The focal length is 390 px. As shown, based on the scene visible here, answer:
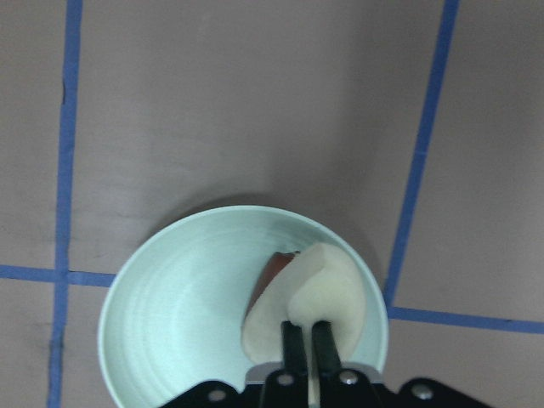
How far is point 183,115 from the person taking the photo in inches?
10.53

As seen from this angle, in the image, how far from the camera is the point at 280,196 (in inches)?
11.06

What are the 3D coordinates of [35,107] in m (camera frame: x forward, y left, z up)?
(0.263, 0.161, 0.064)

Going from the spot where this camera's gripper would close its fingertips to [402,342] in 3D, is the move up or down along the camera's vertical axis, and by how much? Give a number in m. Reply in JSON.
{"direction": "down", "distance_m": 0.051}

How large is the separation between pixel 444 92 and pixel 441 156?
0.045m

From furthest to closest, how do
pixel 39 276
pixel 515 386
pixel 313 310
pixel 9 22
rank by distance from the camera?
pixel 515 386, pixel 39 276, pixel 9 22, pixel 313 310

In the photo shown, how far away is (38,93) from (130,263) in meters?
0.129

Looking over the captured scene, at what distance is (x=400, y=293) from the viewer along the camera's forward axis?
0.980 feet

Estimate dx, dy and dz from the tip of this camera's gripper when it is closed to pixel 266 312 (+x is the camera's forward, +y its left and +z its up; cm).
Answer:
(1.9, 1.6, 0.9)

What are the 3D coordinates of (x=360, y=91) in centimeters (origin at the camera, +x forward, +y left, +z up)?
(26.9, -5.8, 7.7)

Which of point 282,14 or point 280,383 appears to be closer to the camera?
point 280,383

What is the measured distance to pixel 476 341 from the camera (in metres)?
0.309

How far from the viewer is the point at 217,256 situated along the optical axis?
0.928ft

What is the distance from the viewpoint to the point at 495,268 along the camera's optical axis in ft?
0.977

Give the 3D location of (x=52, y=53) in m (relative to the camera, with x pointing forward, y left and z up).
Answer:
(0.257, 0.146, 0.098)

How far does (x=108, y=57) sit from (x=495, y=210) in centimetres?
29.2

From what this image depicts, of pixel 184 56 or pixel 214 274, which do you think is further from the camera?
pixel 214 274

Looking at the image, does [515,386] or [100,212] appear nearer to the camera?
[100,212]

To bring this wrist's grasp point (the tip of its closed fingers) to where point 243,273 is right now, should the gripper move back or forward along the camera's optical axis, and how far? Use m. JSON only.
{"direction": "forward", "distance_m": 0.126}

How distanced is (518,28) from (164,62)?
0.786 ft

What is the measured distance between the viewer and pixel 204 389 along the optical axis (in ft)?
0.348

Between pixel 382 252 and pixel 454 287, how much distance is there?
0.211 ft

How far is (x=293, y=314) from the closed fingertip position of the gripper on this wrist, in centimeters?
1.4

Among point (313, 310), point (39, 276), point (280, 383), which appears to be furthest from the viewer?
point (39, 276)

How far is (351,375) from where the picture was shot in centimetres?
11.4

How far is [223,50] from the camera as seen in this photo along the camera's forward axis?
0.261 m

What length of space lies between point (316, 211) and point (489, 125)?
136 millimetres
